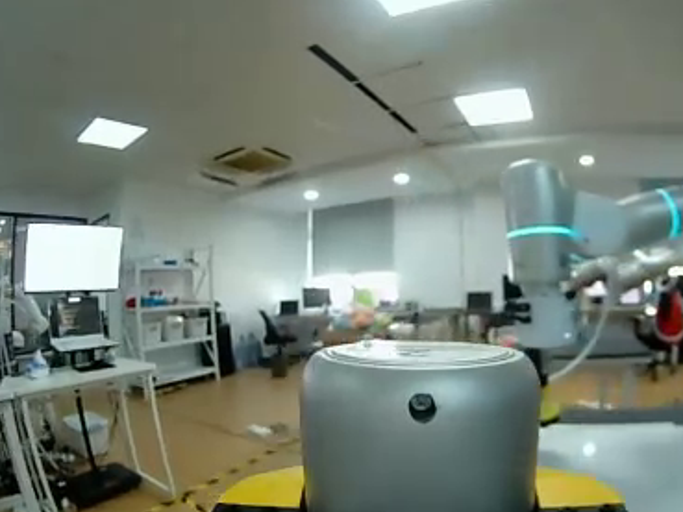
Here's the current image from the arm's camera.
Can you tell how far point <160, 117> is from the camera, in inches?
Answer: Maybe 122.3 in.
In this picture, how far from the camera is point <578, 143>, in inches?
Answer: 138.4 in.
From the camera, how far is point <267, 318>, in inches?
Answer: Its depth is about 223.3 in.
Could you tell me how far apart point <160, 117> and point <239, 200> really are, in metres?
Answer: That's roughly 2.692 m.
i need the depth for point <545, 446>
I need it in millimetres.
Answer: Close to 536 mm.
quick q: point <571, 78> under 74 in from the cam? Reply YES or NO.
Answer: NO
